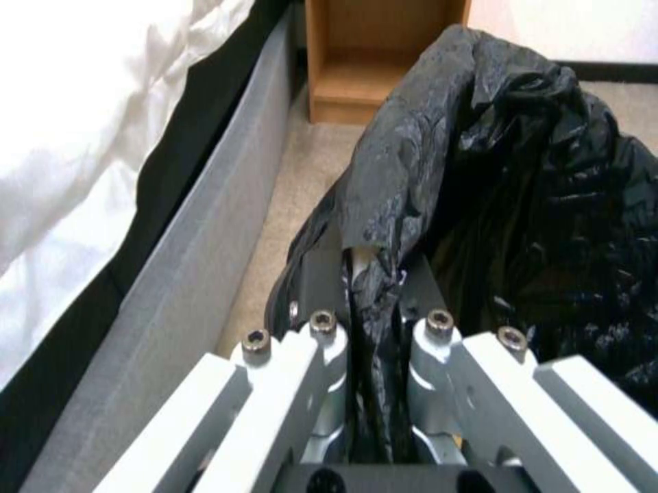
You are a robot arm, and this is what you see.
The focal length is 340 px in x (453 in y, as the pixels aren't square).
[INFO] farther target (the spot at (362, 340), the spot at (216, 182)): The spot at (216, 182).
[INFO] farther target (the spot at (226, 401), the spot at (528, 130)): The spot at (528, 130).
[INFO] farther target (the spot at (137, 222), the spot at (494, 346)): The spot at (137, 222).
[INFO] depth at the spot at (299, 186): 83.3 cm.
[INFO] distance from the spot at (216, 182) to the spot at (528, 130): 48.9 cm.
